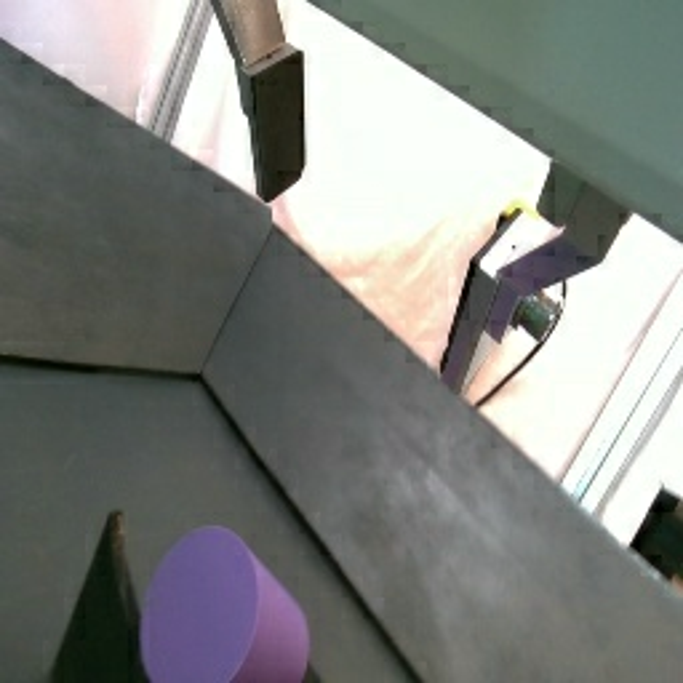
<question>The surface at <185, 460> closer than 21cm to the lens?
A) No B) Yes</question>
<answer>A)</answer>
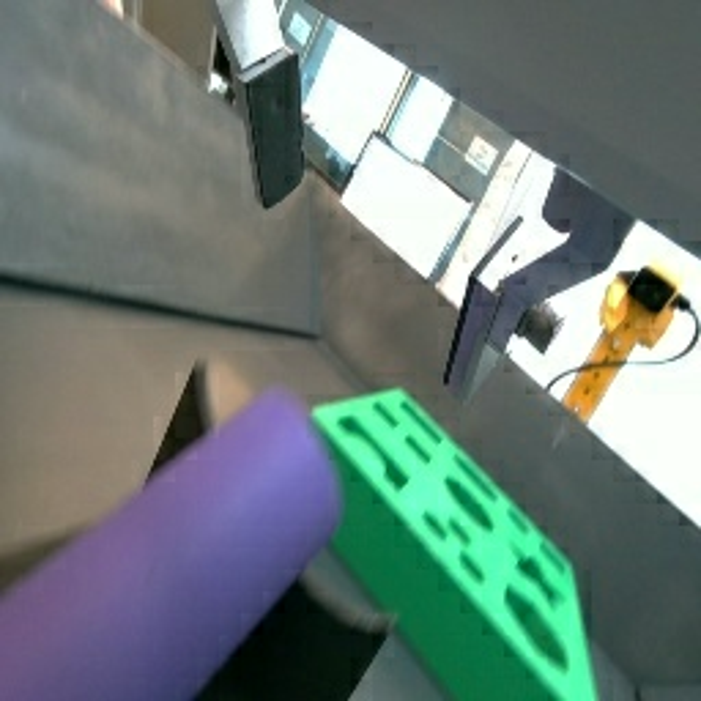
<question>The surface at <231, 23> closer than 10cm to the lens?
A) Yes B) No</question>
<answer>B)</answer>
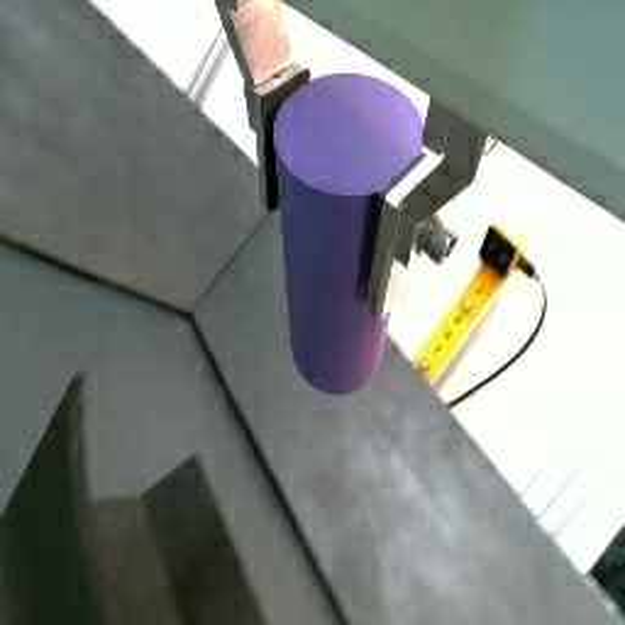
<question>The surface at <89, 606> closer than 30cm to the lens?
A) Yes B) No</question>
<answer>A)</answer>
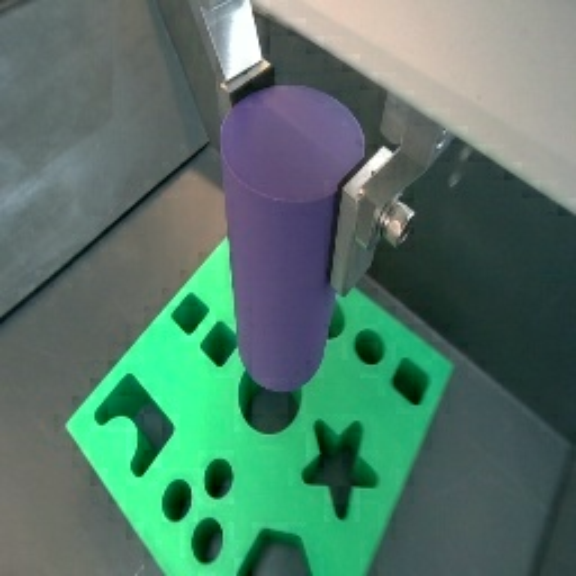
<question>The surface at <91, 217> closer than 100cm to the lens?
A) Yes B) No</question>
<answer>A)</answer>
